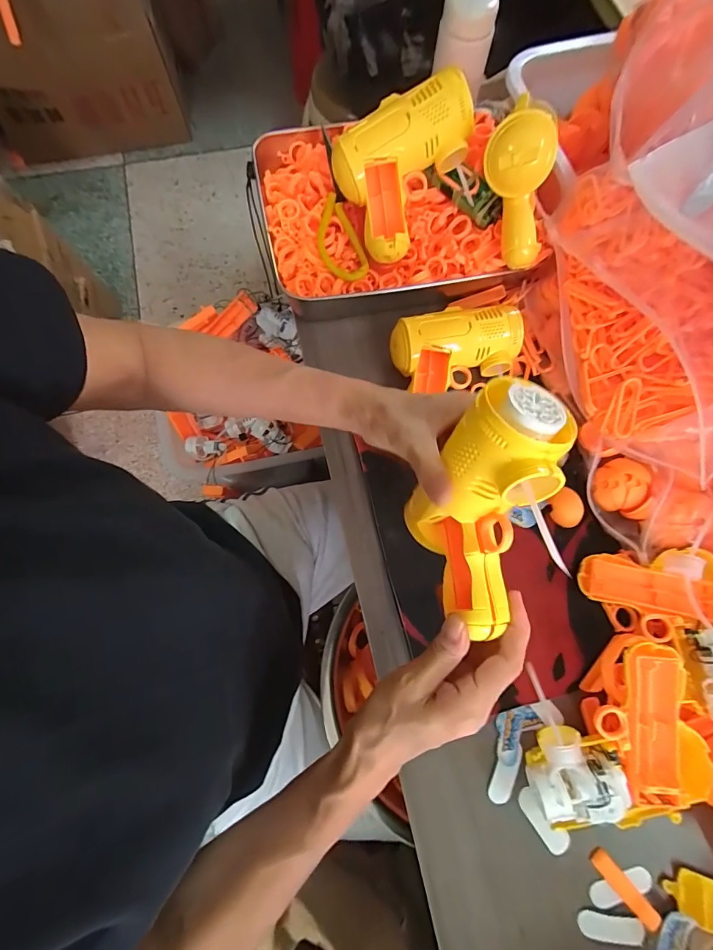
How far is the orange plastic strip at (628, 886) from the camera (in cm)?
31.6
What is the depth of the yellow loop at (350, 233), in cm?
41.7
